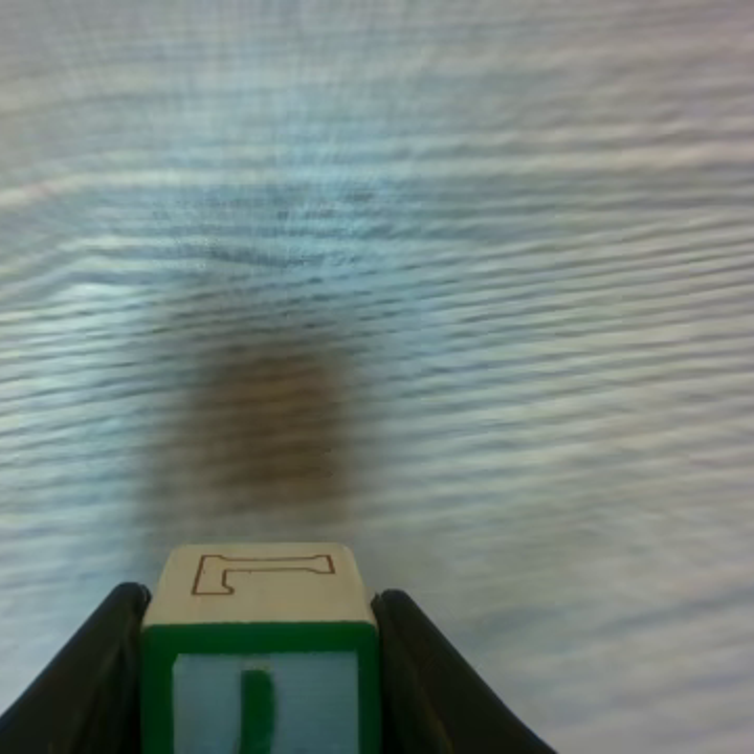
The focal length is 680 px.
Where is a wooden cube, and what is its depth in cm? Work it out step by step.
Pixel: (260, 639)
Endpoints: (141, 649), (378, 649)
Span in pixels = 378 - 141 = 237 px
Actual span ≈ 2.6 cm
Distance = focal length · actual span / span in pixels = 680 · 2.6 / 237 = 7.5 cm
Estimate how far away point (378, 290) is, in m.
0.144
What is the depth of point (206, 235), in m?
0.143
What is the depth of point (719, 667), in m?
0.148
